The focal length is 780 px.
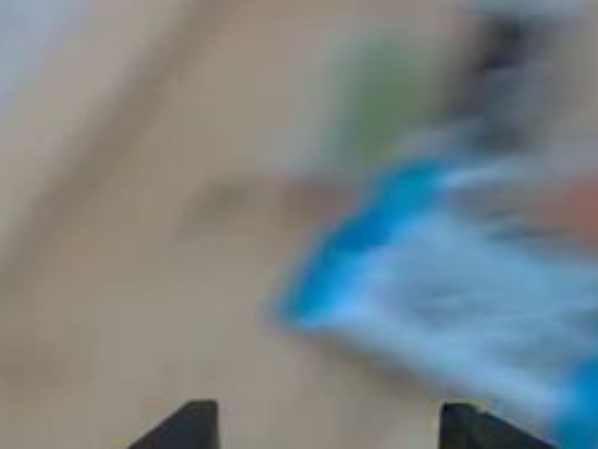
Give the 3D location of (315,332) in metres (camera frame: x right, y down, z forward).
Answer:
(0.005, 0.031, 0.223)

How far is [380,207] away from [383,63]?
0.189 feet

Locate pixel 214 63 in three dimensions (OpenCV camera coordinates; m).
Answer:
(-0.028, -0.052, 0.261)

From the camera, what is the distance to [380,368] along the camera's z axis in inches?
8.67

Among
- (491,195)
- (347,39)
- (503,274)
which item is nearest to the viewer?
(503,274)

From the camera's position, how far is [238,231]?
0.771 ft

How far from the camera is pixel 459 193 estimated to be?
241 mm

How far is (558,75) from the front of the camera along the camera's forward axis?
0.890 ft

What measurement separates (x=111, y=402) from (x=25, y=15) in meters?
0.14

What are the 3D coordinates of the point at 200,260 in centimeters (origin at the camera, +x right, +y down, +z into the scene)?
(-2.9, 1.1, 23.0)

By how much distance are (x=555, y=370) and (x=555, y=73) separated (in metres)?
0.11

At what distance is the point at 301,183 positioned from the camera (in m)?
0.24

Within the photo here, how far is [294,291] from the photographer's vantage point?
8.93 inches

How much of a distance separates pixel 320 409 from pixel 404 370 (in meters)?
0.03

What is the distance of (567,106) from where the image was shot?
0.27 m

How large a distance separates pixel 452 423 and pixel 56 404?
0.14 metres

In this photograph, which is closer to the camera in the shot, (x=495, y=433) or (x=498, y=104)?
(x=495, y=433)

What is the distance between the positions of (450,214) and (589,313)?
1.90 inches

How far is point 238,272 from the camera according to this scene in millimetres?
229

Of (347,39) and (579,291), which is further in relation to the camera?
(347,39)

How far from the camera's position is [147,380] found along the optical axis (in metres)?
0.21

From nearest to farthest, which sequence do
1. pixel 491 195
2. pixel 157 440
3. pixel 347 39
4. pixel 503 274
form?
1. pixel 157 440
2. pixel 503 274
3. pixel 491 195
4. pixel 347 39

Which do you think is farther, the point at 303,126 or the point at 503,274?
the point at 303,126
